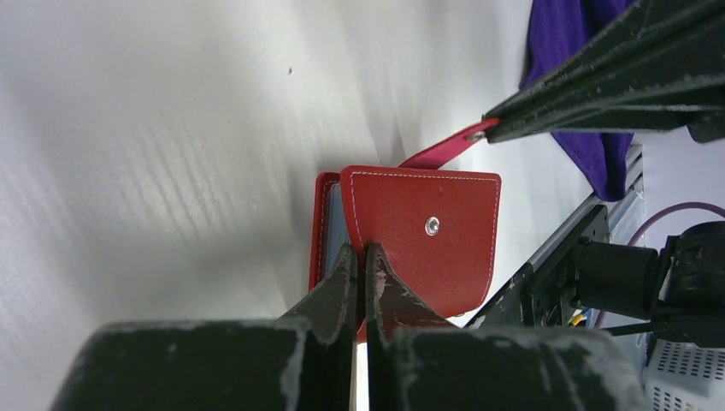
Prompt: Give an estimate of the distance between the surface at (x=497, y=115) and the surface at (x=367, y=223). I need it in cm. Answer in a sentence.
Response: In the real scene, the surface at (x=497, y=115) and the surface at (x=367, y=223) are separated by 6.7 cm, point to point.

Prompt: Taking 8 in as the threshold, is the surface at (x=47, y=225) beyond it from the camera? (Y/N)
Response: N.

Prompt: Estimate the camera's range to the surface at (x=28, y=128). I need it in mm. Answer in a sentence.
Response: The estimated depth of the surface at (x=28, y=128) from the camera is 95 mm.

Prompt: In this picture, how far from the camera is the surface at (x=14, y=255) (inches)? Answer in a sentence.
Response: In this image, the depth of the surface at (x=14, y=255) is roughly 3.7 in.

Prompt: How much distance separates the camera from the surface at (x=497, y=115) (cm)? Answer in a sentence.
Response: Along the camera's viewing axis, the surface at (x=497, y=115) is 14.6 cm out.

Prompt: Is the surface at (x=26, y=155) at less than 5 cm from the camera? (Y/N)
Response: N.

